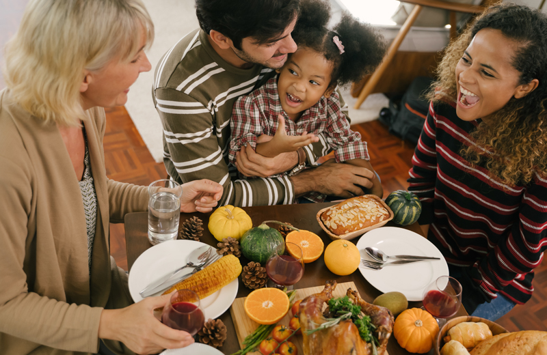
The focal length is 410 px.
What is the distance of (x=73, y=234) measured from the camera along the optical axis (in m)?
1.21

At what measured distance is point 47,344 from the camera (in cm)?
111

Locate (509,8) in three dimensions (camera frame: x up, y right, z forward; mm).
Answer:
(639, 889, 1541)

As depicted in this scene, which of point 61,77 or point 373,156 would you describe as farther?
point 373,156

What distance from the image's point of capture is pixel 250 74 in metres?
1.73

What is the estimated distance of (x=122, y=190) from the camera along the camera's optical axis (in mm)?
1561

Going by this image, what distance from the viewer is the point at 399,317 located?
1158mm

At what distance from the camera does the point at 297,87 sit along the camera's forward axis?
5.59 ft

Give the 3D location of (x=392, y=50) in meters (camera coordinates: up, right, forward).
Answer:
(1.17, 1.10, 3.77)

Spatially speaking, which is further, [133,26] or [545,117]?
[545,117]

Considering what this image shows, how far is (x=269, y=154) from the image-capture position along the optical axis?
178cm

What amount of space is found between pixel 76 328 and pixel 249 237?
21.0 inches

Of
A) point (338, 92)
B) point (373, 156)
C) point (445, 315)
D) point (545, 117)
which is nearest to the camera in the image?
point (445, 315)

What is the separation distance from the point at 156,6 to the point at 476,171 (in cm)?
450

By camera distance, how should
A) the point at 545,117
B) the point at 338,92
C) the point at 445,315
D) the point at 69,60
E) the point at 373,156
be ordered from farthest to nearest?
the point at 373,156 > the point at 338,92 > the point at 545,117 > the point at 445,315 > the point at 69,60

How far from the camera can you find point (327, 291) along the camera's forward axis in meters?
1.08

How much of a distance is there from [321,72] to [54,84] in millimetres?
1048

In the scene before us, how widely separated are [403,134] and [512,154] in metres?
2.21

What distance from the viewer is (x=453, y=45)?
6.05 feet

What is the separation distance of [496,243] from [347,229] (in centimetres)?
77

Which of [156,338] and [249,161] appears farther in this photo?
[249,161]

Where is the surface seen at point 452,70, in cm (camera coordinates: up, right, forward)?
(47, 78, 179)

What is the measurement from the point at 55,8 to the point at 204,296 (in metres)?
0.82
